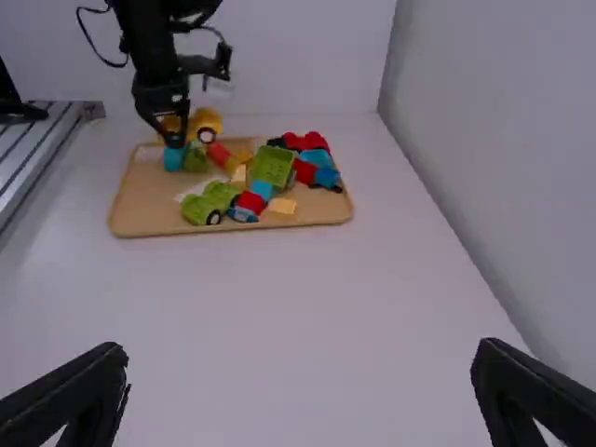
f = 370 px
depth of the spot at pixel (x=488, y=168) Answer: 524 mm
am i right that the spot at pixel (x=372, y=330) is further from camera than the spot at pixel (x=484, y=412)
Answer yes or no. Answer: yes
How far is the spot at pixel (x=388, y=275) from the spot at pixel (x=14, y=142)? Answer: 683 mm
distance camera the spot at pixel (x=395, y=418) Answer: 366 mm
Which is more close to camera, the spot at pixel (x=14, y=142) or the spot at pixel (x=388, y=275)? Answer: the spot at pixel (x=388, y=275)
